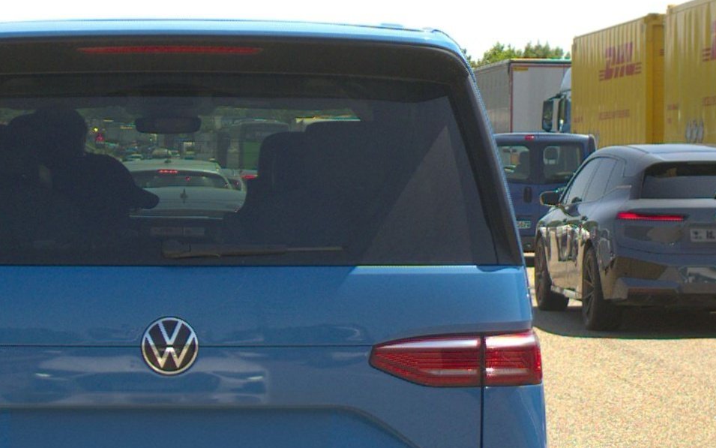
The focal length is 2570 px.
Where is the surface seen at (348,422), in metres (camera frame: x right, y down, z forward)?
(-0.02, 0.45, 5.85)

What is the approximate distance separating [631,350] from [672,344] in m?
1.06

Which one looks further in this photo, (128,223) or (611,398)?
(611,398)

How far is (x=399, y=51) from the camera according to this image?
5.95 meters

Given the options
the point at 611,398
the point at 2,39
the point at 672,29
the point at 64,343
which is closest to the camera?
the point at 64,343

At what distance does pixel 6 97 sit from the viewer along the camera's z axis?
233 inches

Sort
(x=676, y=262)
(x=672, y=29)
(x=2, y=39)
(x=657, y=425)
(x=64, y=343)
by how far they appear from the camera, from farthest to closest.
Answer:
(x=672, y=29), (x=676, y=262), (x=657, y=425), (x=2, y=39), (x=64, y=343)

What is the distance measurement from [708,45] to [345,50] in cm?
3497

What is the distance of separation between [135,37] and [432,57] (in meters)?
0.76

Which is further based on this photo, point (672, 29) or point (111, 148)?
point (672, 29)

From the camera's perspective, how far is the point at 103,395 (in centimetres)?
579

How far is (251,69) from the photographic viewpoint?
5.89 metres

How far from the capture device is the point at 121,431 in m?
5.85

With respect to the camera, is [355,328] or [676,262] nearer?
[355,328]

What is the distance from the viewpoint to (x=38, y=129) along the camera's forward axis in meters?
5.85

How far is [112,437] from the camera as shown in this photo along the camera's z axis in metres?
5.86

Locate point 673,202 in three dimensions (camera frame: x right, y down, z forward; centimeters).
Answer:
(277, -19, 2279)

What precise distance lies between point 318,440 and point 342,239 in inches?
20.1

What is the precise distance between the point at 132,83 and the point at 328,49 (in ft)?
1.52

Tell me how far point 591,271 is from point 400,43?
18.7 m

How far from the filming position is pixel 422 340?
231 inches

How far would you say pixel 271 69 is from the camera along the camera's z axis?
5.86 metres

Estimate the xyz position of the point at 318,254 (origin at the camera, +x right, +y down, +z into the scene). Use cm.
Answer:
(-9, 7, 587)
